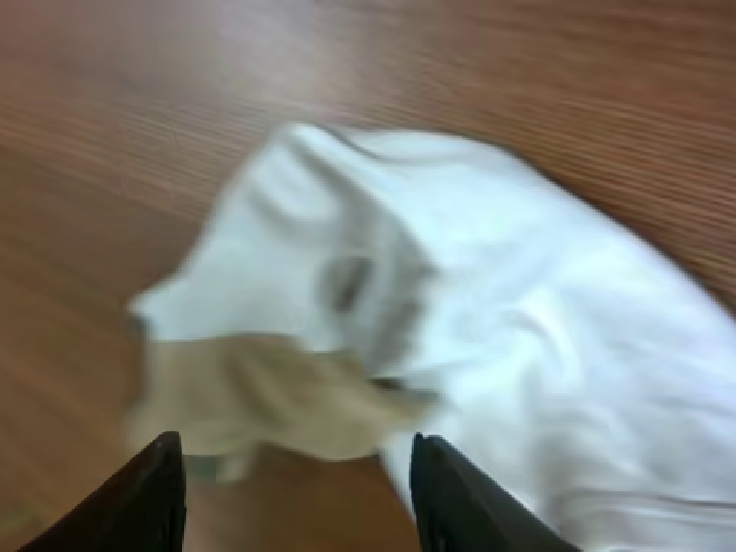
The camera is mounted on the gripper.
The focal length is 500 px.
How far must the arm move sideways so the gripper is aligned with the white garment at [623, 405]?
Probably 0.098 m to the right.
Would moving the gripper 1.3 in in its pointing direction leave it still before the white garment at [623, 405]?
Yes
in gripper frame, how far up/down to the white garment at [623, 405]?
The gripper should go 0.031 m down.
